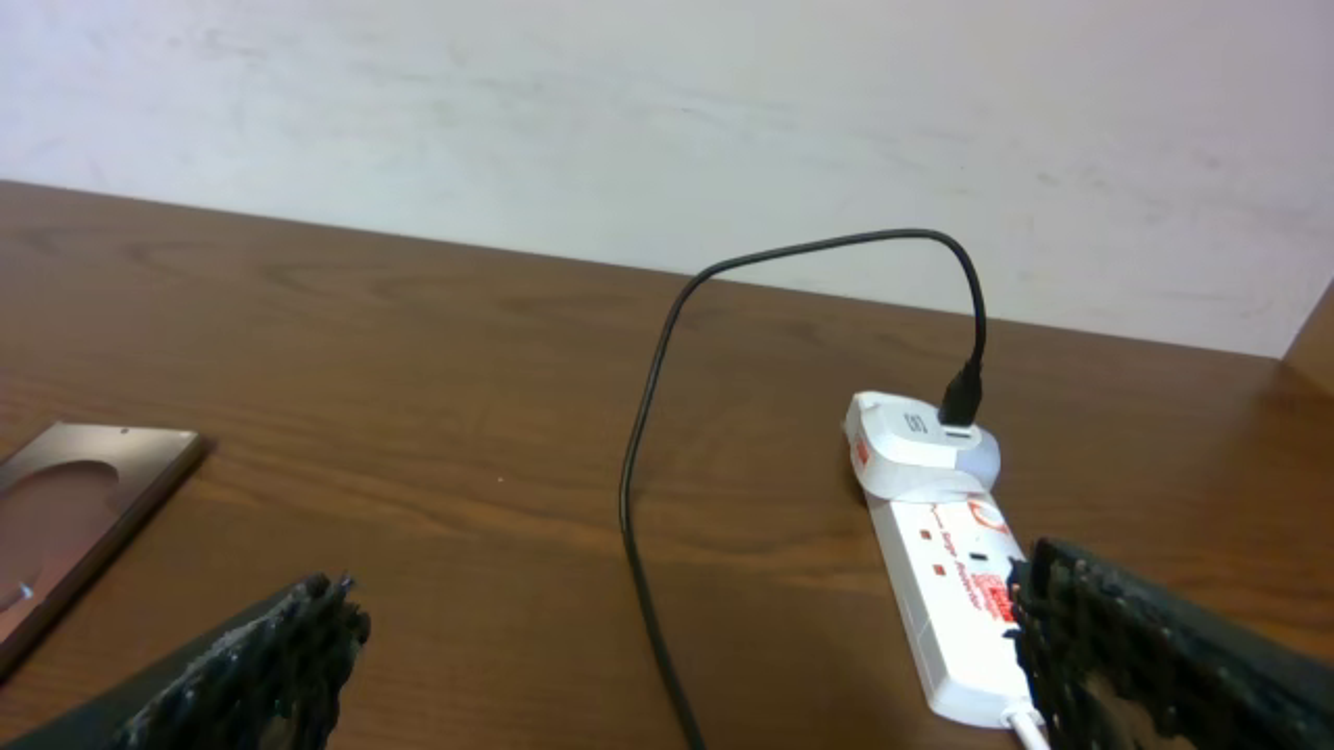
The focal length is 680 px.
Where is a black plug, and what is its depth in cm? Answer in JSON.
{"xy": [961, 403], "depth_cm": 34.5}
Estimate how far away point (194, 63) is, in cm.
55.6
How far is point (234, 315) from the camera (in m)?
0.468
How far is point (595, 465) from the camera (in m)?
0.378
